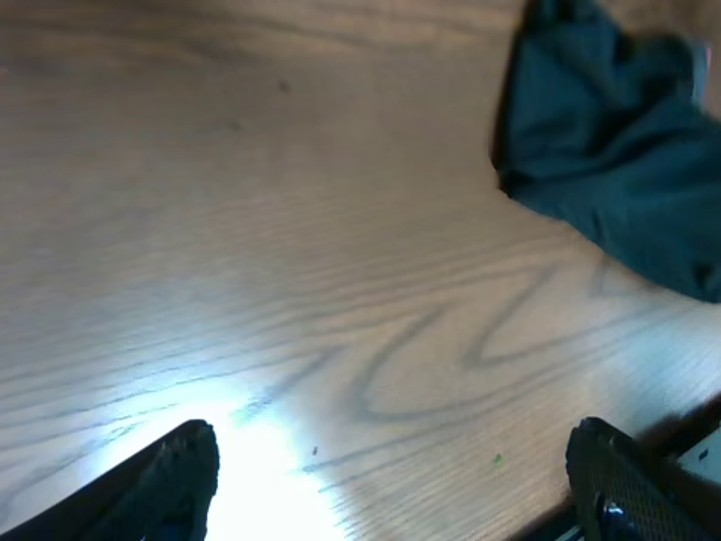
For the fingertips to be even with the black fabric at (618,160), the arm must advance 12 in.
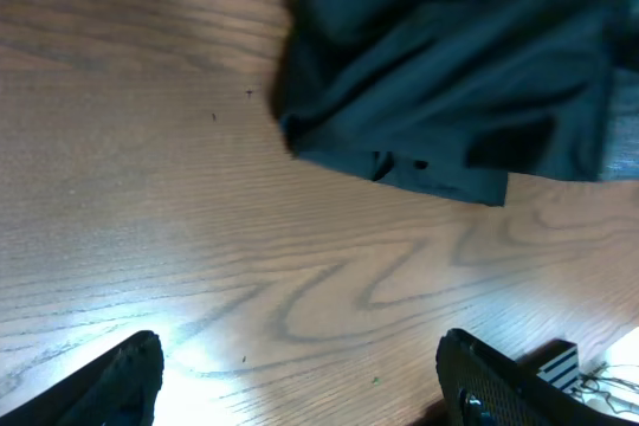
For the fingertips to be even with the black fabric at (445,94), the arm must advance 10 in.
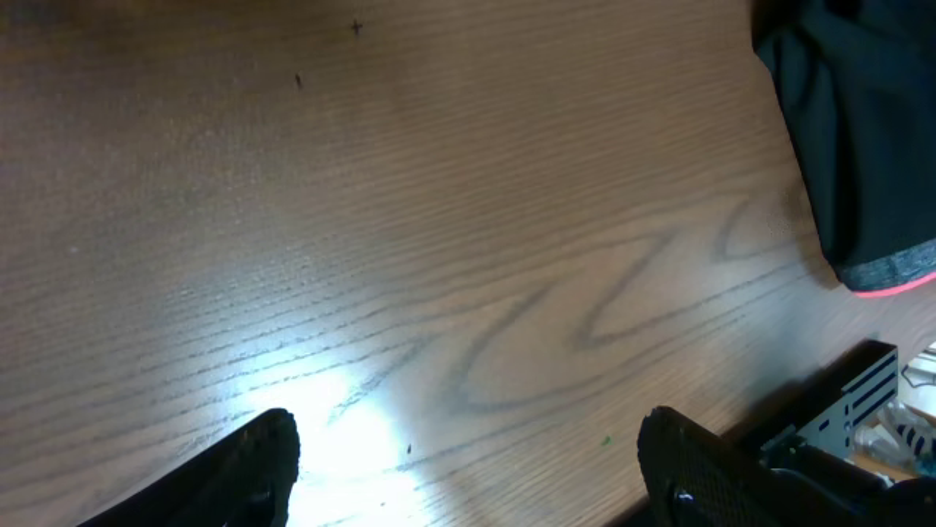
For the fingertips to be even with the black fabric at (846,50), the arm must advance 12 in.
